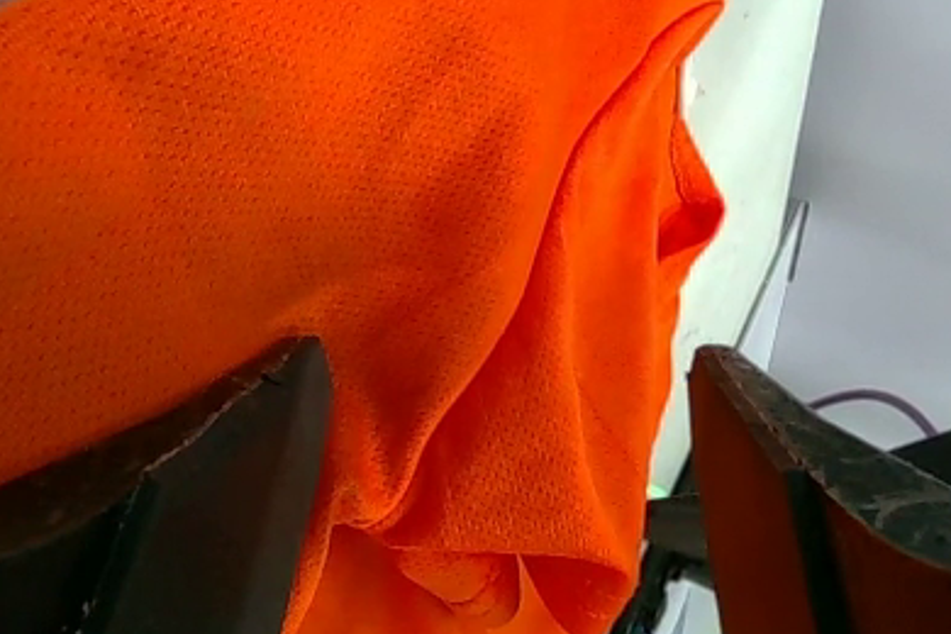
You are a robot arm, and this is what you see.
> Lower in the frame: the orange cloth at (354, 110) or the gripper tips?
The gripper tips.
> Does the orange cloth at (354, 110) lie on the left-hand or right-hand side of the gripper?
Left.
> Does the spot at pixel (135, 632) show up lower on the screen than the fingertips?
Yes.
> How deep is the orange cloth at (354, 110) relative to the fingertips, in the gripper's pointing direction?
1.4 centimeters.
